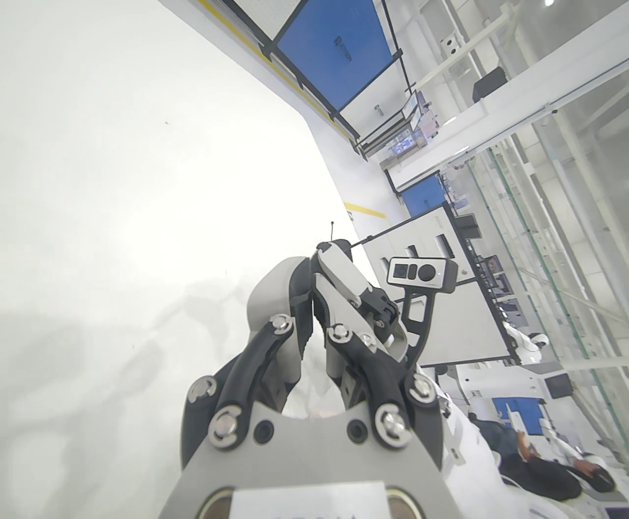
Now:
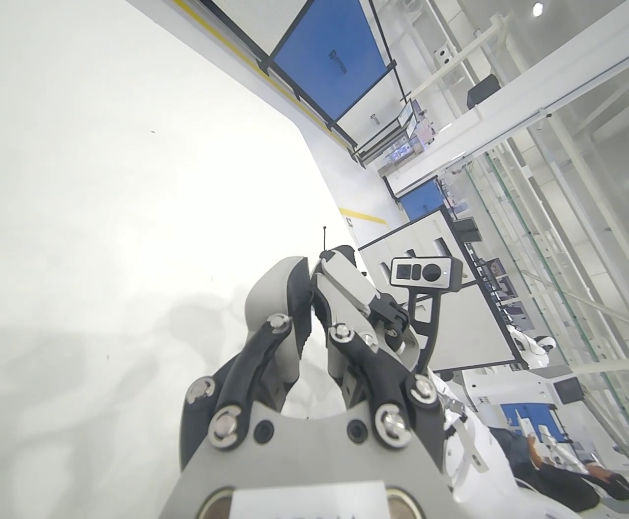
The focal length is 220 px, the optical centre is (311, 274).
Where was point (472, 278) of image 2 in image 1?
[472, 275]
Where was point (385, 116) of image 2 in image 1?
[389, 107]
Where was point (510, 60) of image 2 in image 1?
[519, 52]
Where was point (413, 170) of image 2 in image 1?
[415, 164]
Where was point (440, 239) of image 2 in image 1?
[442, 235]
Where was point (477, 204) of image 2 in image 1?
[478, 201]
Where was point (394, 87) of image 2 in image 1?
[400, 77]
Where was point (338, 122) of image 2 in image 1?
[341, 112]
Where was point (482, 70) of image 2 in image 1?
[490, 62]
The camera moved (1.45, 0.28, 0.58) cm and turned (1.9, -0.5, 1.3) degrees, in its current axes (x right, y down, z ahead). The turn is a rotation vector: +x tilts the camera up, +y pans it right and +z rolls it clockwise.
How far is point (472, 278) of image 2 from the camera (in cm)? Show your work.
Same point in image 1: (472, 275)
Lens distortion: small
With the camera's turn undone = (472, 275) rotated by (-1.9, 0.5, -1.3) degrees = (475, 279)
Disparity in x = 475 − 472 = 3 px, too small to triangulate
Depth by eye ≈ 84.5 cm
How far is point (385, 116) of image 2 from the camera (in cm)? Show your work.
Same point in image 1: (389, 107)
Lens distortion: small
With the camera's turn undone = (389, 107) rotated by (-1.9, 0.5, -1.3) degrees = (386, 116)
Disparity in x = 386 − 385 = 1 px, too small to triangulate
Depth by eye ≈ 308.5 cm
